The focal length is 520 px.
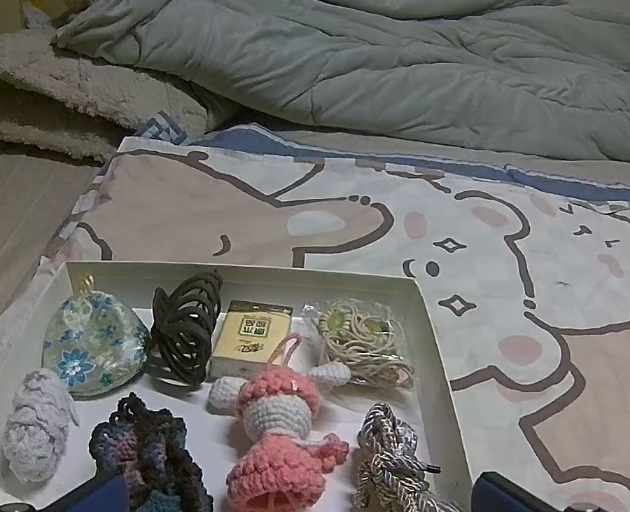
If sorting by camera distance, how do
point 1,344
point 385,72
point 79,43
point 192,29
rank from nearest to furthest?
point 1,344
point 79,43
point 192,29
point 385,72

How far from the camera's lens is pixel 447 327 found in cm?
46.9

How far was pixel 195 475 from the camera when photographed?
0.887ft

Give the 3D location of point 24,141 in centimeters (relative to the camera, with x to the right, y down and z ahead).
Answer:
(-43.6, -19.4, 70.2)

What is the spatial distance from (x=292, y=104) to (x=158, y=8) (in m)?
0.260

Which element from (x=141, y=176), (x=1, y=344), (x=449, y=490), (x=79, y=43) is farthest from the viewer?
(x=79, y=43)

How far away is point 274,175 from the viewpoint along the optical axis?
659 mm

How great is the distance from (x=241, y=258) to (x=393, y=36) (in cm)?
63.9

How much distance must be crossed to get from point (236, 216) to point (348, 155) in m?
0.204

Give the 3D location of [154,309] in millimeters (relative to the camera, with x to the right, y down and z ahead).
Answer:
(-118, 37, 372)

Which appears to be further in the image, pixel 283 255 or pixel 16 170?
pixel 16 170

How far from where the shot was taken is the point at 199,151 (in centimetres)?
65.5

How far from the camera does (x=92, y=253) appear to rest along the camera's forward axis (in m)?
0.494

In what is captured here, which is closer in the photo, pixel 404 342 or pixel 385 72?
pixel 404 342

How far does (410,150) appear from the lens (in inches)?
32.22

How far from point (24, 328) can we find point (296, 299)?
22.8 cm

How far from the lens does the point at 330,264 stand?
53.7 centimetres

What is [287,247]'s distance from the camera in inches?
21.88

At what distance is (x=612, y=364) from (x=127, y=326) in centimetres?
44.3

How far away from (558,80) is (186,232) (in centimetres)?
75.7

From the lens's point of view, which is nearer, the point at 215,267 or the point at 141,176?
the point at 215,267

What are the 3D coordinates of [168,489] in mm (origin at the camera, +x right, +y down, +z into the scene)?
(-81, 125, 257)

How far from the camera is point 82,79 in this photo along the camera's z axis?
686 mm
